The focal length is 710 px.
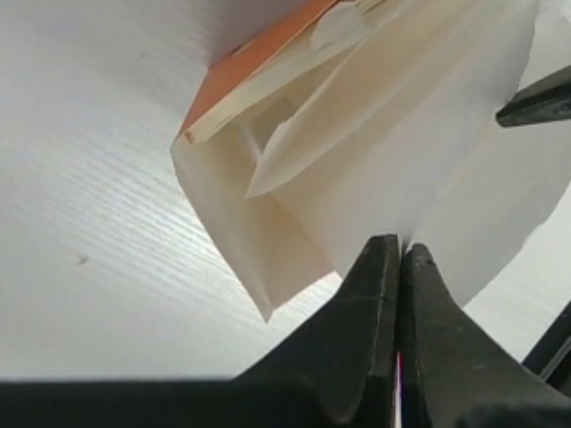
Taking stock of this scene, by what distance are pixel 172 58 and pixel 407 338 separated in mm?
226

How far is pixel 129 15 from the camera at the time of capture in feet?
0.95

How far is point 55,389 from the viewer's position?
3.7 centimetres

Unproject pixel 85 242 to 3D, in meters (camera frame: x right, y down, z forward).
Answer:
(-0.085, 0.012, 0.325)

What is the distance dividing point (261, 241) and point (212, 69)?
0.11m

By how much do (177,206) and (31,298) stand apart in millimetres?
77

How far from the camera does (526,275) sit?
0.35 metres

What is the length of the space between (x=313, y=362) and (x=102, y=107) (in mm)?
239

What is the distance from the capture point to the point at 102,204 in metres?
0.32

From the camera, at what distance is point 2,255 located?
12.77 inches

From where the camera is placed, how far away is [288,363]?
3.34 inches

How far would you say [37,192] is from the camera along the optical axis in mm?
314

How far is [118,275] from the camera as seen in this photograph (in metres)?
0.33

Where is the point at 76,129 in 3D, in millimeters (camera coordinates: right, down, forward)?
(-85, -36, 305)

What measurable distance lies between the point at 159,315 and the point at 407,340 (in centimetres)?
26.0

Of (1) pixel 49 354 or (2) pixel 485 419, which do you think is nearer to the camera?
(2) pixel 485 419

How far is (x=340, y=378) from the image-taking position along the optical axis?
7.9 cm

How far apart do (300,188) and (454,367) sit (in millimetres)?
130

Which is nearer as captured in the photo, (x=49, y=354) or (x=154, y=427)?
(x=154, y=427)

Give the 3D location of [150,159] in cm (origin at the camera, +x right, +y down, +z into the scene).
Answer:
(-5.6, -2.4, 31.2)
